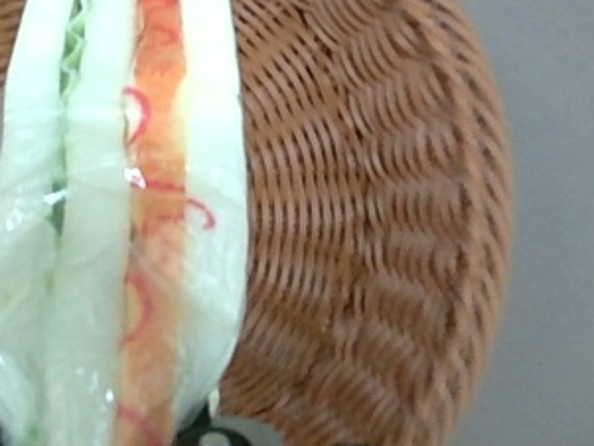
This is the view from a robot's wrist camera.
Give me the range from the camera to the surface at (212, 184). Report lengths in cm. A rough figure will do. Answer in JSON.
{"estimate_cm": 14}

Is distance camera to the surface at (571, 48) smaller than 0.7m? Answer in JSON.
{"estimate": true}

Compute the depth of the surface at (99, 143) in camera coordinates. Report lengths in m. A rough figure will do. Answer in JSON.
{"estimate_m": 0.14}

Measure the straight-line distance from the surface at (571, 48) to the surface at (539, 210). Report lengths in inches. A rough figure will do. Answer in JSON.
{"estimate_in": 3}

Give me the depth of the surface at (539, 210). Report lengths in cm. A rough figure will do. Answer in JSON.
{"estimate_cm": 34}

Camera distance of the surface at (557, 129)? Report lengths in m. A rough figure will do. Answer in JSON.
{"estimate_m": 0.33}

